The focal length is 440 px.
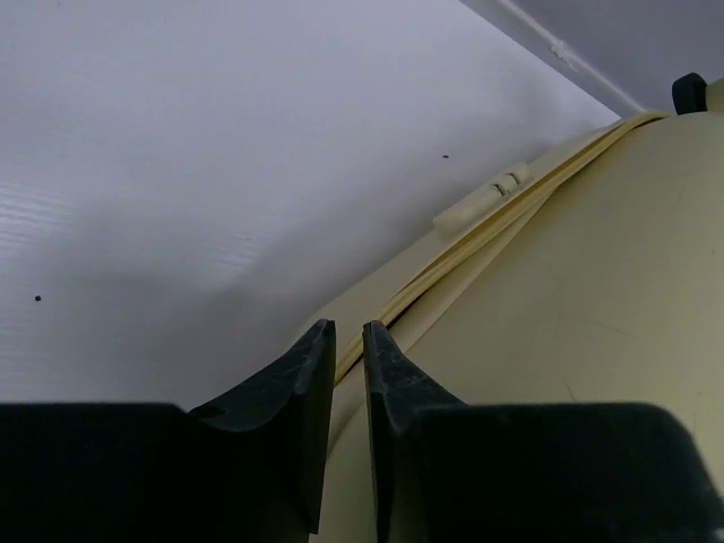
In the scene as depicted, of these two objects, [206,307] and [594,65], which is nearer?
[206,307]

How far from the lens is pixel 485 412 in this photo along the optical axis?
0.106 ft

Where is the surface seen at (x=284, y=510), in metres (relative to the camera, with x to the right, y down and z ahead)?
(-0.012, 0.037, 0.067)

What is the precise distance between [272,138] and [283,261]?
0.079 metres

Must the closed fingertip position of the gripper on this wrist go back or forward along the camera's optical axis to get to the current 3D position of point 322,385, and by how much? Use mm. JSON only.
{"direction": "back", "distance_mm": 34}

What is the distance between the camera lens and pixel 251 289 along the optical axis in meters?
0.274

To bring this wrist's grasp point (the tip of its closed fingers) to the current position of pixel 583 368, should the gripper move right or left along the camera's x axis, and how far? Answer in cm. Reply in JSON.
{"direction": "right", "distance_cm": 9.5}

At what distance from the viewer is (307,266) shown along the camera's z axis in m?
0.294

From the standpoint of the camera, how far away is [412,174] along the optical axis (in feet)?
1.125

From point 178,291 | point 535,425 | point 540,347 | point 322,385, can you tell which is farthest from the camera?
point 178,291

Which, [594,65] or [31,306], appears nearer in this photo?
[31,306]

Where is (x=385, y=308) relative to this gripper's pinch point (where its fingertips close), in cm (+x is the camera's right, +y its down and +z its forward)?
(1.6, 0.1, 5.4)

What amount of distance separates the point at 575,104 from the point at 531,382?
1.290ft

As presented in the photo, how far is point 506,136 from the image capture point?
402mm

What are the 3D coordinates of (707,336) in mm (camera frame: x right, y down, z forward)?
(138, 26, 173)

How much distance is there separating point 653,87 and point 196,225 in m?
0.528

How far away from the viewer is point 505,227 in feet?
0.791

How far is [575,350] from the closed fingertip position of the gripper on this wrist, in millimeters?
102

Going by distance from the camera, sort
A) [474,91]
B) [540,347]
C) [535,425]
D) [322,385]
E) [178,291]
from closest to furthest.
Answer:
[535,425] → [322,385] → [540,347] → [178,291] → [474,91]

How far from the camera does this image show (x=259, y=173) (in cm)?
27.6

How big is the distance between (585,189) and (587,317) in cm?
9.8

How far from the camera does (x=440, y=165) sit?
359 millimetres

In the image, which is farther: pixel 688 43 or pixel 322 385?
pixel 688 43

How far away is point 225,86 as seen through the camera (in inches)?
10.38

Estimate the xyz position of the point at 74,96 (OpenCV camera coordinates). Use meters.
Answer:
(-0.145, -0.087, 0.220)

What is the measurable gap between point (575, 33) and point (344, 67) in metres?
0.275

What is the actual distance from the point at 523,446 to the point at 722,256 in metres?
0.221
